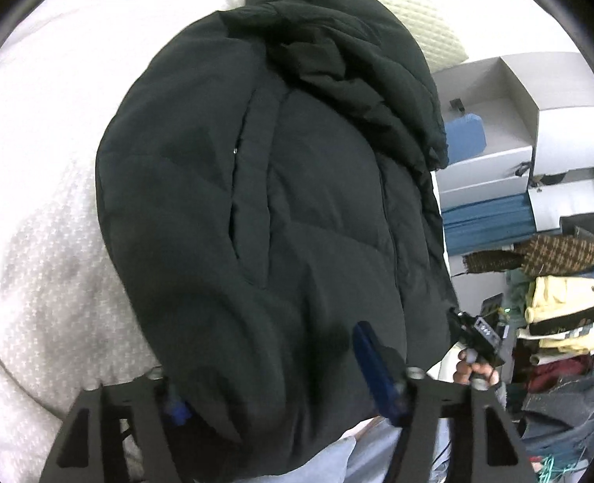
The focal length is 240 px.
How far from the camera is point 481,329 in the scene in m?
0.285

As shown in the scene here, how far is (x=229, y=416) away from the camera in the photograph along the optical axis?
0.072 m

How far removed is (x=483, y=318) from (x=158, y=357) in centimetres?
44.6

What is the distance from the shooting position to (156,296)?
0.076 meters

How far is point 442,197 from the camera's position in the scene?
1636 millimetres

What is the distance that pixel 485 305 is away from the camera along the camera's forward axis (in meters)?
0.323

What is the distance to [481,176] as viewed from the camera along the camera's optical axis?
124.5cm

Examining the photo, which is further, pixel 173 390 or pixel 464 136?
pixel 464 136

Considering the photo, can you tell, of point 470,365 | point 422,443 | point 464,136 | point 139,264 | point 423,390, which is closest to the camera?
point 422,443

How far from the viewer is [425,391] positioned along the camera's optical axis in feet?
0.202

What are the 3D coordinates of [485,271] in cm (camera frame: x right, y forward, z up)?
(108.0, 105.3, -14.0)

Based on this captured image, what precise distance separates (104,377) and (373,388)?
0.140 m

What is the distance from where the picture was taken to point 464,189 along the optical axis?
4.799ft

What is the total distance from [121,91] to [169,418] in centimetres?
24.7

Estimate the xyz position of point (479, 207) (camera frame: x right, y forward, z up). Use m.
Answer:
(1.554, 1.598, 0.328)

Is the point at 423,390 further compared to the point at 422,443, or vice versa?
the point at 423,390

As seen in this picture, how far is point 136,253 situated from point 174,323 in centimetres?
3.5
